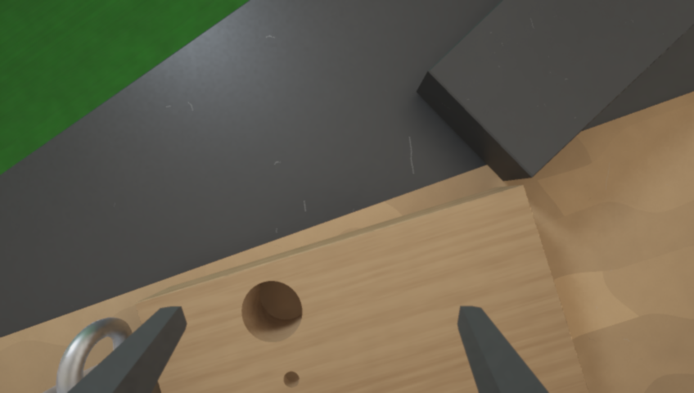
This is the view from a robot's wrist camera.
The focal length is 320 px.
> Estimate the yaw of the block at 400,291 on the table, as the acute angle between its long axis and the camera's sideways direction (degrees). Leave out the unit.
17
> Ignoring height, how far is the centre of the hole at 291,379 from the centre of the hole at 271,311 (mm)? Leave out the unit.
37
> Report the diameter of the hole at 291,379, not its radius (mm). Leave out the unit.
9
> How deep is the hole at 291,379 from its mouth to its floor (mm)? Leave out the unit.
5
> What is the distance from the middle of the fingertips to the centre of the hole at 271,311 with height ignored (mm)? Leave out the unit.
44
